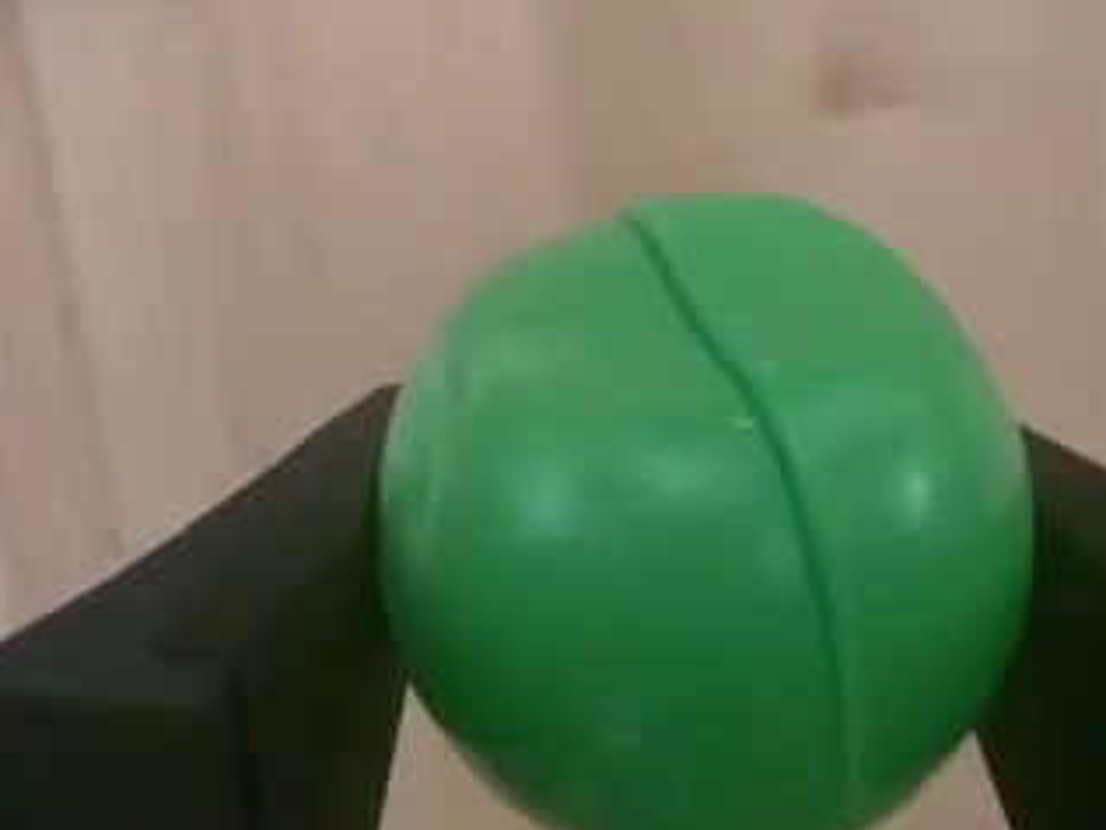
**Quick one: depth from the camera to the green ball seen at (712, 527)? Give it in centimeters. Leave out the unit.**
7.2

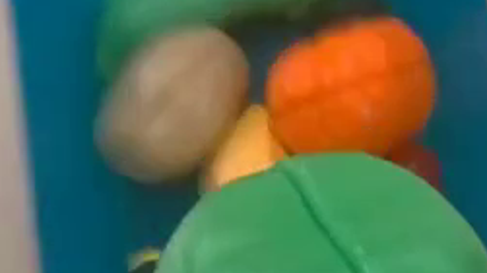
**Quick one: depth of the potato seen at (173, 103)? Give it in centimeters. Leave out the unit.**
19.8

